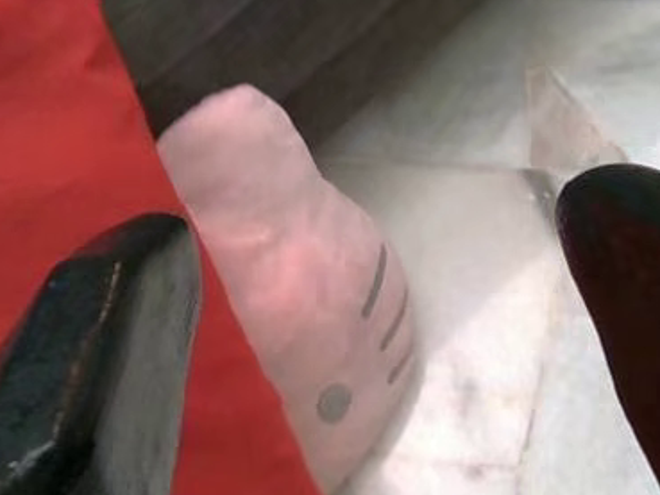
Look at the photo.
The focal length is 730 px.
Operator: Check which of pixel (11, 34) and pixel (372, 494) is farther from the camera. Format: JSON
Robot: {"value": "pixel (372, 494)"}
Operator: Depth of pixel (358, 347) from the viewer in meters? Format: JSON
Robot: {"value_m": 0.58}
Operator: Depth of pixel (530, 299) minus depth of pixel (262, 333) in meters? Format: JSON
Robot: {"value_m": 0.19}
